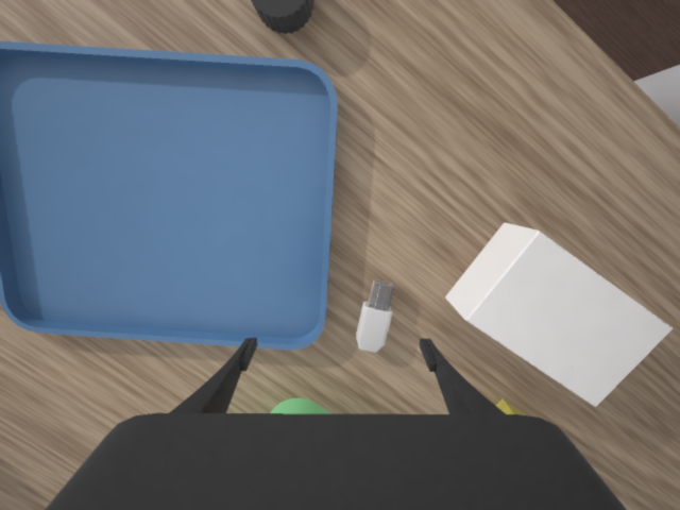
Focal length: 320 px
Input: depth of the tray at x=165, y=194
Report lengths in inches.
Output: 7.0 in
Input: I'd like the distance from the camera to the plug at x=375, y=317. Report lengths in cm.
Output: 18.0 cm
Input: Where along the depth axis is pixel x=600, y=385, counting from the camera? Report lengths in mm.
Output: 162 mm
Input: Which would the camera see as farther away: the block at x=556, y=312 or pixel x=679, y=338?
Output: Pixel x=679, y=338
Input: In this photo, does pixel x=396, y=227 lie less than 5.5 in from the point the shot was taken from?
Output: No
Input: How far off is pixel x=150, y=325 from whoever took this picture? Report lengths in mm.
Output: 194 mm
